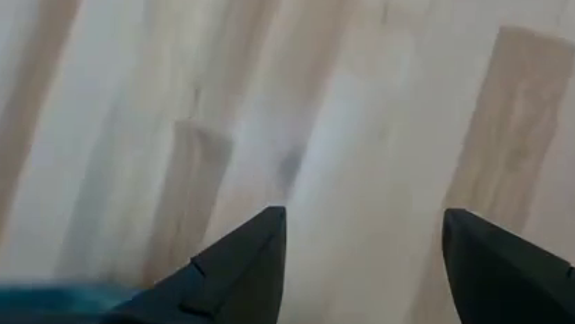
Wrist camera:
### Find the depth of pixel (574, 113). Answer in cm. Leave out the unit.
24.7

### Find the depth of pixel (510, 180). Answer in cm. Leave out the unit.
25.2

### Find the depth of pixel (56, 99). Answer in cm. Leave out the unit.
30.8

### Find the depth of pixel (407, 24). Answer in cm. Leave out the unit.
26.6

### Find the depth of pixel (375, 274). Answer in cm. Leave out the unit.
26.5

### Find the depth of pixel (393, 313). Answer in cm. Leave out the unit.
26.2

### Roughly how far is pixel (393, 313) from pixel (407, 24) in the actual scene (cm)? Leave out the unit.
17.3

